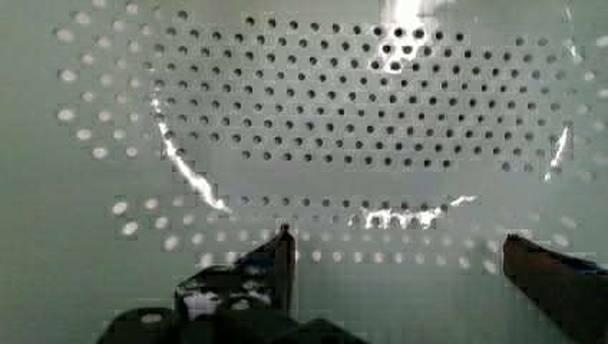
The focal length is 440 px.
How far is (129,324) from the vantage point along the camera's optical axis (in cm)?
9.6

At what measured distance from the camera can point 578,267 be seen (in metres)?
0.129

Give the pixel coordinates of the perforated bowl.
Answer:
[344, 108]

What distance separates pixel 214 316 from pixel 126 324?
0.019 meters

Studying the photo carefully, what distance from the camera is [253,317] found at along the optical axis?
98mm

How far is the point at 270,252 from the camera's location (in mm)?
136

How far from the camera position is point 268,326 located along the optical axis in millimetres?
94

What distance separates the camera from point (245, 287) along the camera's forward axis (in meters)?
0.113

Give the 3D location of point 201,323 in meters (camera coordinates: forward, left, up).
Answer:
(0.104, 0.026, -0.037)

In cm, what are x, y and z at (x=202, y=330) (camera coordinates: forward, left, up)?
(10.2, 2.5, -3.7)

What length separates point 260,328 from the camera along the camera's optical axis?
94 millimetres

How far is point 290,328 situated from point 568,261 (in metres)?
0.094

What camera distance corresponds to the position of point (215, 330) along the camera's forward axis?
0.335 feet
